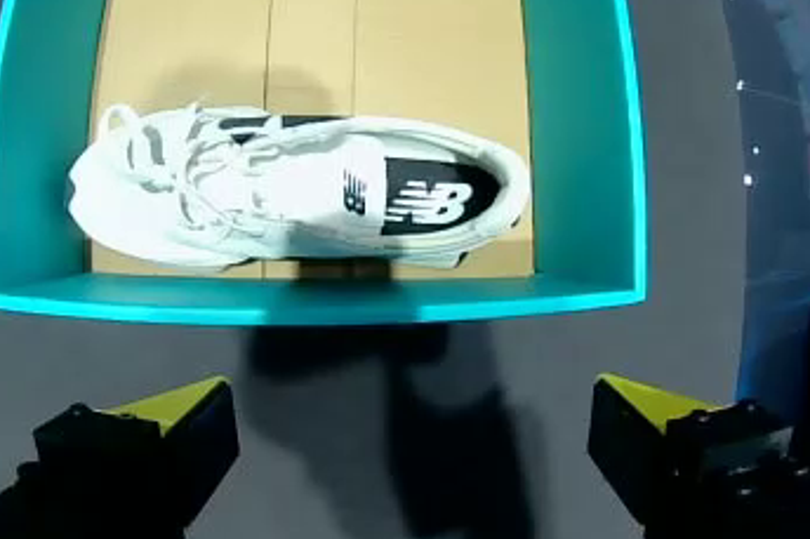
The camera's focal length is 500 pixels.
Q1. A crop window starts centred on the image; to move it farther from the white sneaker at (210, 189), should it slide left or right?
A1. right

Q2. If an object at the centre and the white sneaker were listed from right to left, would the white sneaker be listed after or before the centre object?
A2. after

